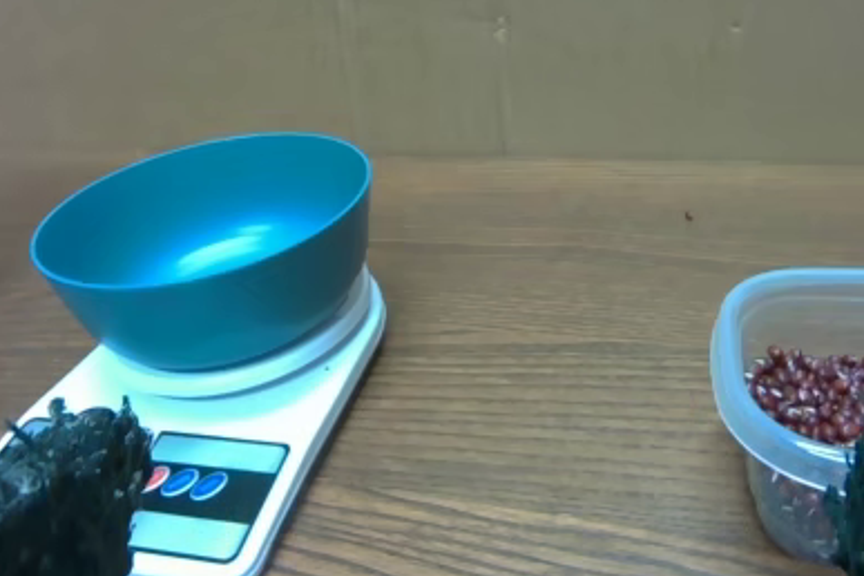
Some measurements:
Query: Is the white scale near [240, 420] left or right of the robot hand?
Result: left
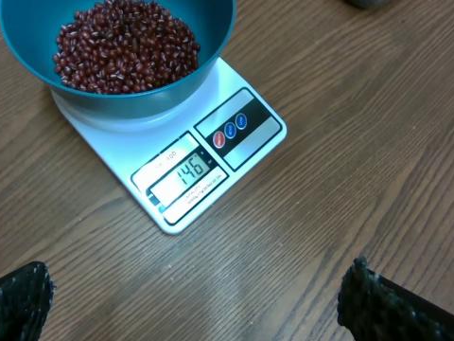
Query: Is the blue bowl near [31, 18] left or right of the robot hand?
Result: left
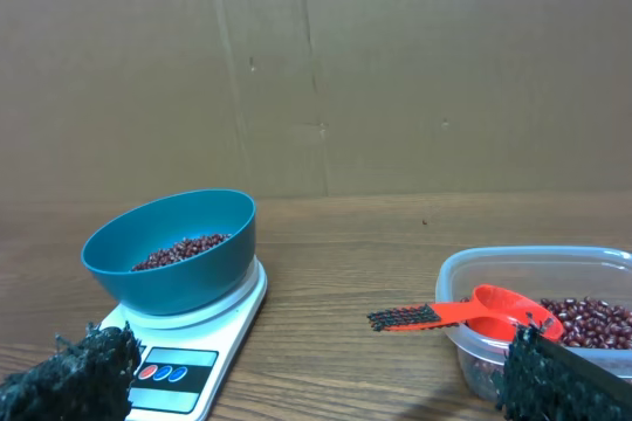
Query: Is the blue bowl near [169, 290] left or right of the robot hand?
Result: left
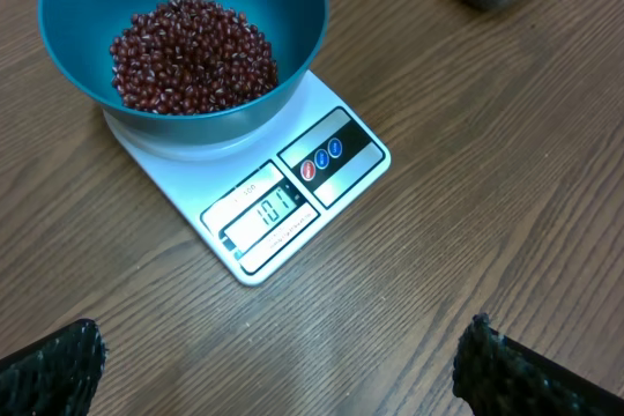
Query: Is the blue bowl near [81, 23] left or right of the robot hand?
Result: left
